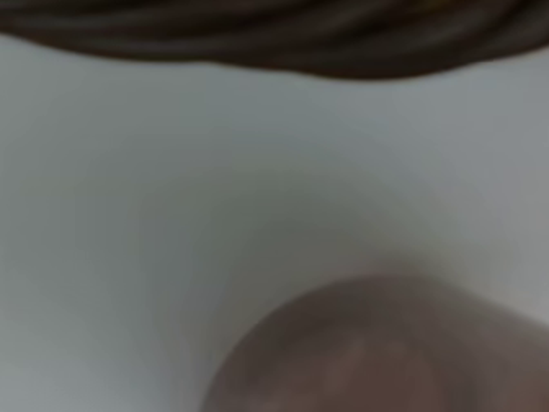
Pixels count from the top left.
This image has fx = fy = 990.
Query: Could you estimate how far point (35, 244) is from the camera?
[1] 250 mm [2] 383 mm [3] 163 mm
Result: [3] 163 mm
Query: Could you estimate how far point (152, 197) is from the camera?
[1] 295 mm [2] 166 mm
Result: [2] 166 mm
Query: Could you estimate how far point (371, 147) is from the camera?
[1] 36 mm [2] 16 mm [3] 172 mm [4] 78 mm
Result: [3] 172 mm
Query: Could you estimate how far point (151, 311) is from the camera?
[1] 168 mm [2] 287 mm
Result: [1] 168 mm
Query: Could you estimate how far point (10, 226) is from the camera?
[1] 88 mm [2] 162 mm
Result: [2] 162 mm
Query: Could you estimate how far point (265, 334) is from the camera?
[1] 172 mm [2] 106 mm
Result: [1] 172 mm
